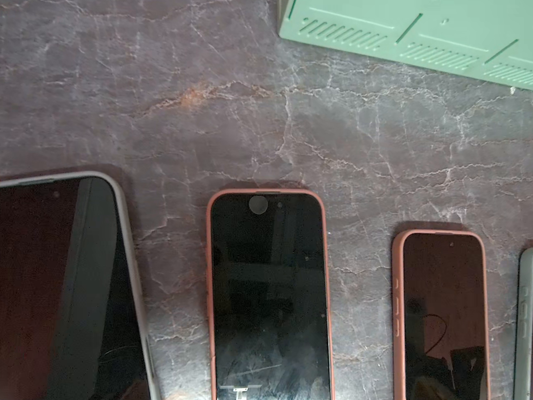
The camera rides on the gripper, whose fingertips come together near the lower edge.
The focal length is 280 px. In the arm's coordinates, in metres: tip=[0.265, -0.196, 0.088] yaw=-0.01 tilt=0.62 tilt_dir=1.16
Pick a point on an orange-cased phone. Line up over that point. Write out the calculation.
Orange-cased phone: at (399, 363)
Spot straight below the gripper: (249, 339)
Gap right in the picture ≈ 0.102 m
Gap up in the picture ≈ -0.022 m
Picture right, in the arm's axes = (cos(yaw), sin(yaw)) = (cos(-0.01), sin(-0.01)) = (1.000, -0.010)
Picture up, in the arm's axes = (-sin(yaw), cos(yaw)) = (0.010, 1.000)
Move = gap right × picture right + gap up × picture up = 0.102 × (1.000, -0.010) + (-0.022) × (0.010, 1.000) = (0.102, -0.023) m
Target = tip + move = (0.265, -0.196) + (0.102, -0.023) = (0.367, -0.219) m
Distance to move = √(0.102² + (-0.023)²) = 0.105 m
Already lined up (within 0.02 m)? 0.105 ≥ 0.02, so no
